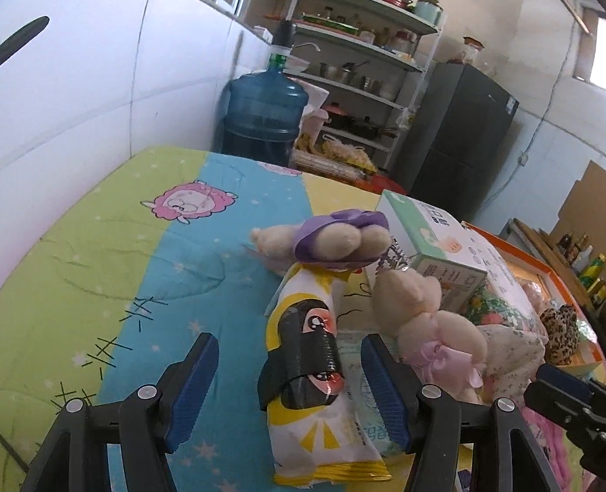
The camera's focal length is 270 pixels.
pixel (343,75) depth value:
1.662 m
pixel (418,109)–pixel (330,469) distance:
2.405 m
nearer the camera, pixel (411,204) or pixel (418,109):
pixel (411,204)
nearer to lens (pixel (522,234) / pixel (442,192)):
pixel (522,234)
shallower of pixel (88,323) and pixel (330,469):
pixel (330,469)
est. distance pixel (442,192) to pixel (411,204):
1.968 m
